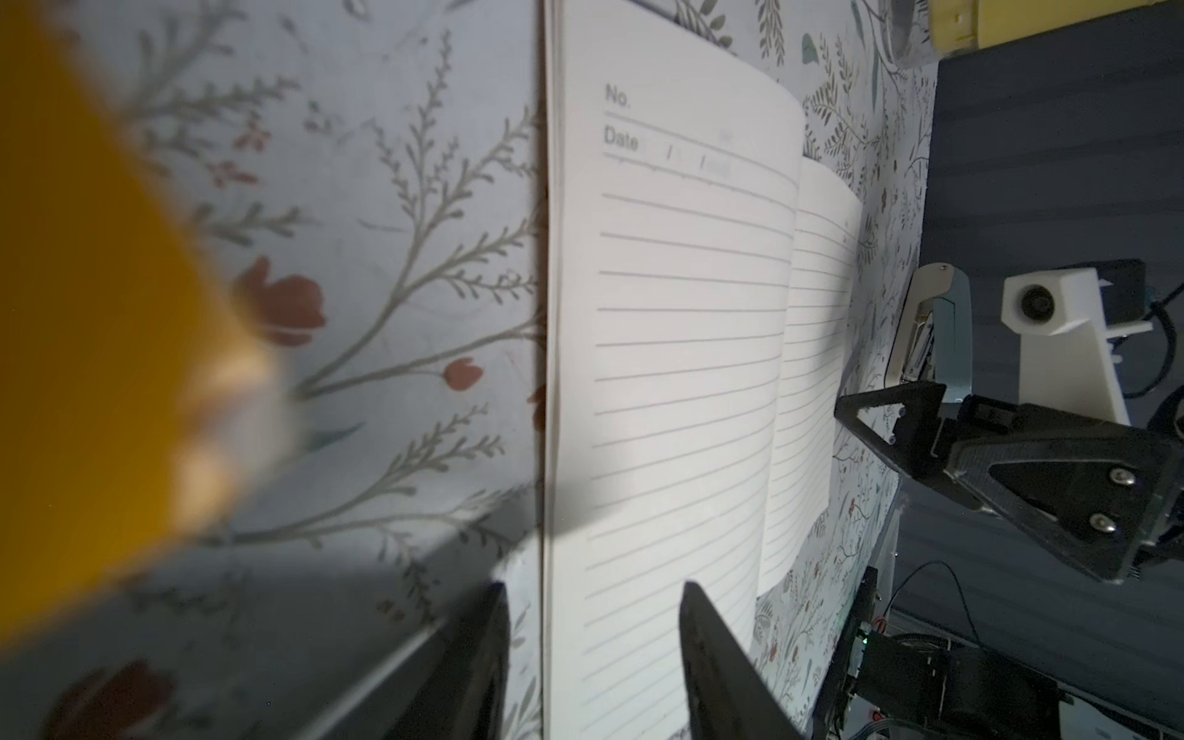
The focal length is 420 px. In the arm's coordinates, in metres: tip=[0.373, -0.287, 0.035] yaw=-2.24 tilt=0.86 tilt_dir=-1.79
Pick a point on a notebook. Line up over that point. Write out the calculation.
Notebook: pixel (705, 229)
Spot straight below the gripper: (545, 574)
Offset right in the image ≈ 0.056 m
Offset up in the image ≈ 0.085 m
Image right, in the arm's axes = (cos(yaw), sin(yaw)) = (cos(-2.24), sin(-2.24)) = (-0.620, -0.784)
Image up, in the arm's axes = (-sin(yaw), cos(yaw)) = (0.784, -0.620)
Move = offset right · image right + offset up · image up = 0.056 · (-0.620, -0.784) + 0.085 · (0.784, -0.620) = (0.032, -0.097) m
Target = tip + move = (0.373, -0.287) + (0.032, -0.097) = (0.405, -0.384) m
Length of the move = √(0.032² + (-0.097)²) = 0.102 m
Lined up to begin with (within 0.02 m)? 0.102 ≥ 0.02, so no
